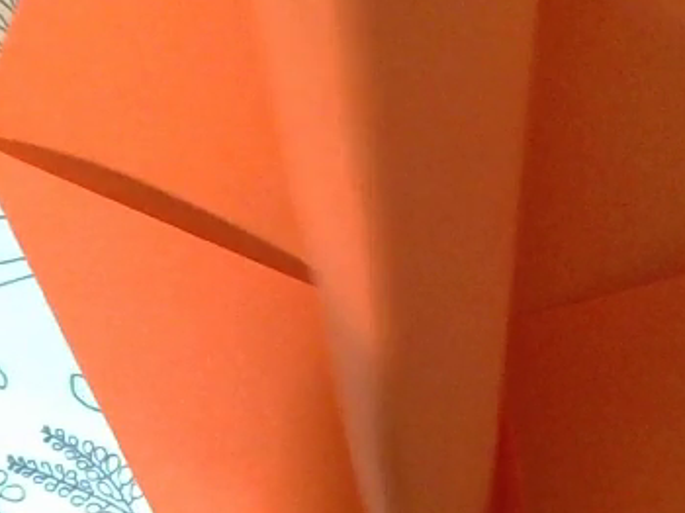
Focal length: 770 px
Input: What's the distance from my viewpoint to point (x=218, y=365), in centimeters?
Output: 9.1 centimeters from the camera.
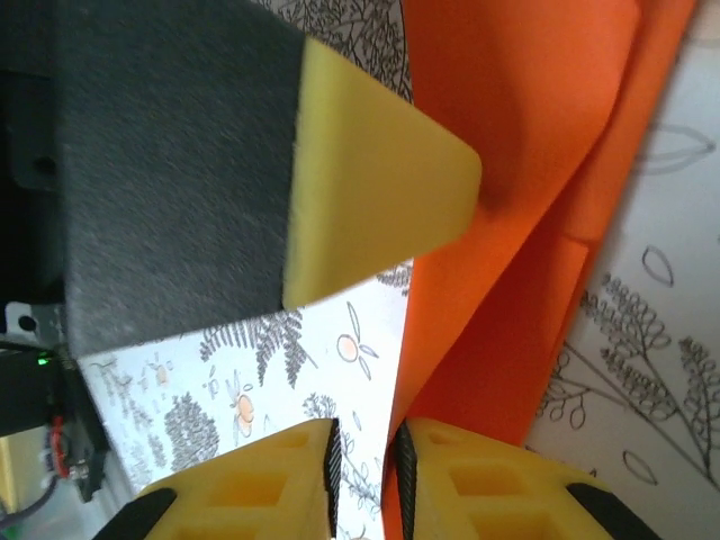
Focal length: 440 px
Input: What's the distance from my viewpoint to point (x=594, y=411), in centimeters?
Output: 8.4 centimeters from the camera.
